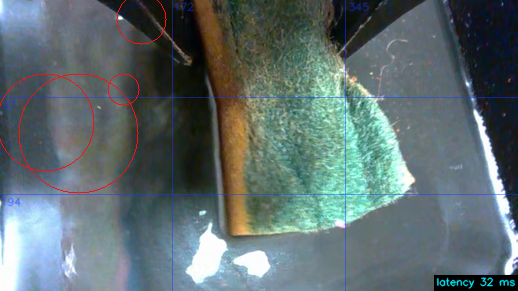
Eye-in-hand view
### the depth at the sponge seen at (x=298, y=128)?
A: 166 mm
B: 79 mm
B: 79 mm

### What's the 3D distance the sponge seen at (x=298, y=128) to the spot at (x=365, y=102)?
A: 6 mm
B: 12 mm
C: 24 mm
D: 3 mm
C: 24 mm

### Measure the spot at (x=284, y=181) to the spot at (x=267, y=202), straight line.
8 mm

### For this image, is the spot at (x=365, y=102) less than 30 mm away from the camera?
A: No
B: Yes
A: No

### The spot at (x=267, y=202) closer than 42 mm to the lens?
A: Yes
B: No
B: No

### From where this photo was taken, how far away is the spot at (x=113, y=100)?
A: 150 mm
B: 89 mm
B: 89 mm

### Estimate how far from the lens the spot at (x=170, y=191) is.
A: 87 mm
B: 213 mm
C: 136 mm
A: 87 mm

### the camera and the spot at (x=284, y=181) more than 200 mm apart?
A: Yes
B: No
B: No

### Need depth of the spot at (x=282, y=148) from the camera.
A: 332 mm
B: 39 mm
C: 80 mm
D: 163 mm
C: 80 mm

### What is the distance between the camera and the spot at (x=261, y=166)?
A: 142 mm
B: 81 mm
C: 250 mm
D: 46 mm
B: 81 mm

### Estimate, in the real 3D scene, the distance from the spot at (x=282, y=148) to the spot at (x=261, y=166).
8 mm

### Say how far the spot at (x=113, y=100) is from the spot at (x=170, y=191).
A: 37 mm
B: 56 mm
A: 37 mm

